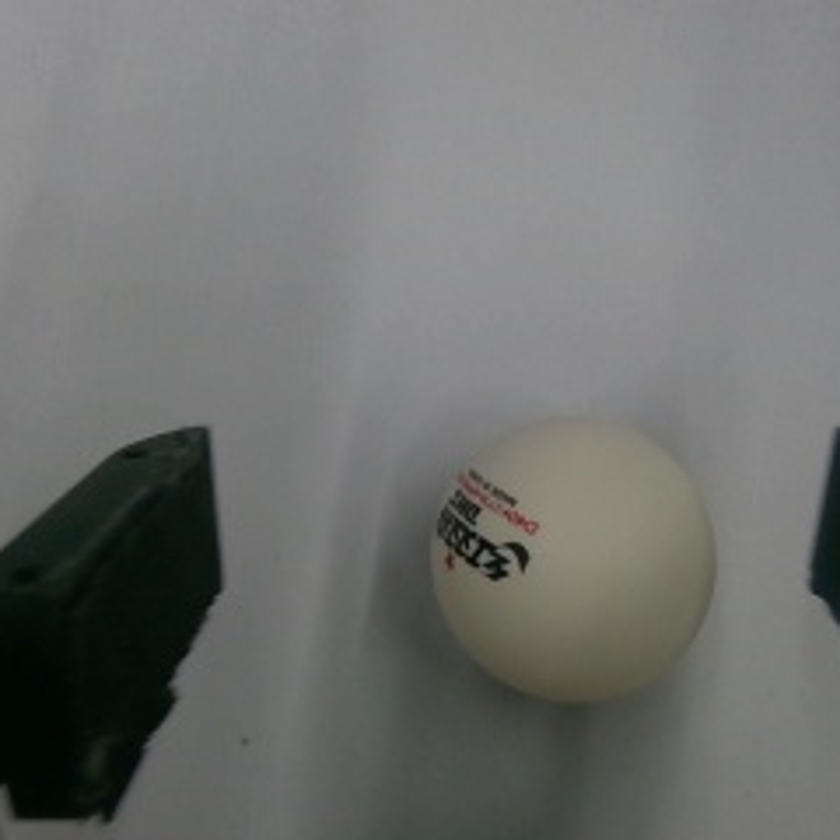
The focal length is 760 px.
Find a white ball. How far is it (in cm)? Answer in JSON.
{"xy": [572, 540], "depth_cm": 9.5}
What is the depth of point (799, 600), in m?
0.130
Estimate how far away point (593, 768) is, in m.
0.127
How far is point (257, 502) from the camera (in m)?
0.137
